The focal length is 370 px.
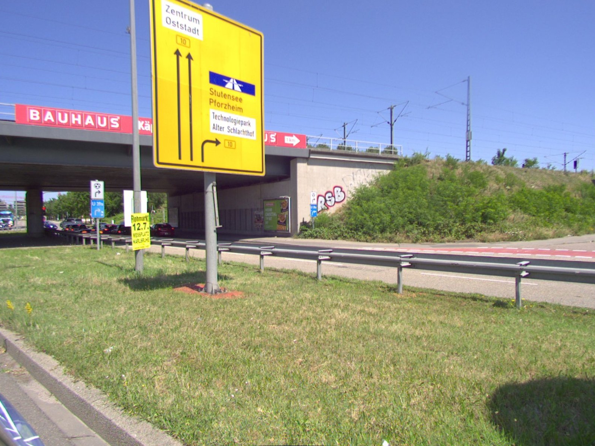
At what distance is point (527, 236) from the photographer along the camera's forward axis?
2278 centimetres

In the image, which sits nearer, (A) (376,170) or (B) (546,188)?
(A) (376,170)

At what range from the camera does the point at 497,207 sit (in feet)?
78.6

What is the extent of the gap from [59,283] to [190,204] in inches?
1506

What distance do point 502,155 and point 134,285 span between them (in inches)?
2407

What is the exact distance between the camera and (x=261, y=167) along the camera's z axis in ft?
26.1

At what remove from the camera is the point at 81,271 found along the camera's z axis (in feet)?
34.7

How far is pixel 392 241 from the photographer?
23645 mm

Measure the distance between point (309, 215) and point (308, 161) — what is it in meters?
4.33

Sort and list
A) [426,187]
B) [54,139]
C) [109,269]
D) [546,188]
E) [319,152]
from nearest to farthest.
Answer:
[109,269] < [54,139] < [426,187] < [319,152] < [546,188]

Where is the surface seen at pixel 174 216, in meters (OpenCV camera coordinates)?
(-16.60, -0.88, 49.85)

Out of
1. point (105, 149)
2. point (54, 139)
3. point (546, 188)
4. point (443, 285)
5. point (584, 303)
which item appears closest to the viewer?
point (584, 303)

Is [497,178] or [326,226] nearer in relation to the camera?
[326,226]

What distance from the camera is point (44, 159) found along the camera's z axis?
22.0 metres

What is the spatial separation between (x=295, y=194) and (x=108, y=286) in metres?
21.5

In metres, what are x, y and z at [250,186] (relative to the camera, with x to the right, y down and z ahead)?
(-4.76, -3.54, 37.18)

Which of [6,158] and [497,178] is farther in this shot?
[497,178]

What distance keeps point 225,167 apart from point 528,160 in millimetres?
66751

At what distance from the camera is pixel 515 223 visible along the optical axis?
79.3ft

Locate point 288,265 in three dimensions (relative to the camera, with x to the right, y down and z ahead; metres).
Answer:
(-0.32, 1.51, 13.70)

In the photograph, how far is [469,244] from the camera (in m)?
22.3

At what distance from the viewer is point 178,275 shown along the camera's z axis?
33.0 ft

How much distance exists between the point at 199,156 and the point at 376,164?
26.7 m
